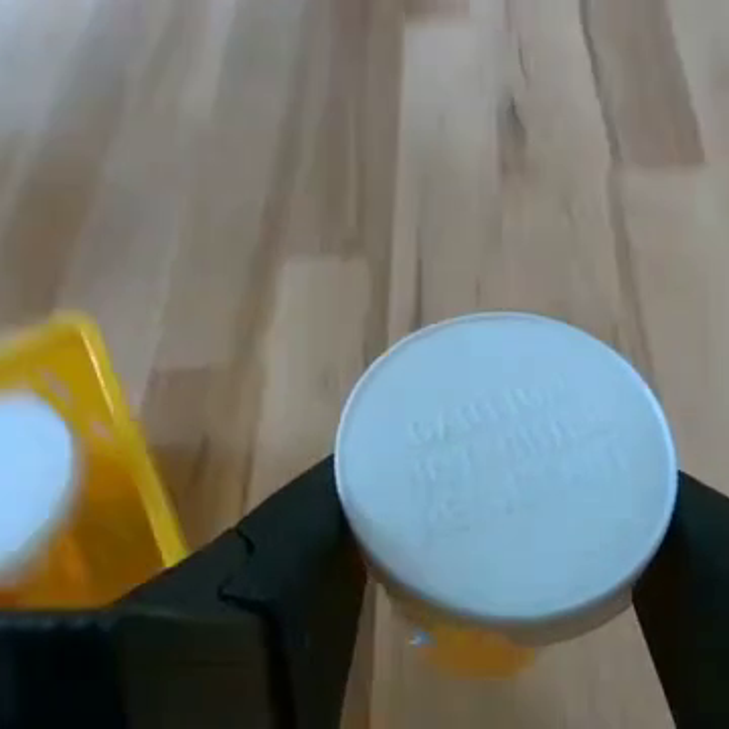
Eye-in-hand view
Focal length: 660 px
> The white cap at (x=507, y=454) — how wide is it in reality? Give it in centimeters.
4.3 cm
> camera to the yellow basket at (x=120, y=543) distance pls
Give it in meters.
0.202 m
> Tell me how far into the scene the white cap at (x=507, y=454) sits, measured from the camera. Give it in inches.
3.3 in
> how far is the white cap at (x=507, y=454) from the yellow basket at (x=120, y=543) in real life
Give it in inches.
6.5 in
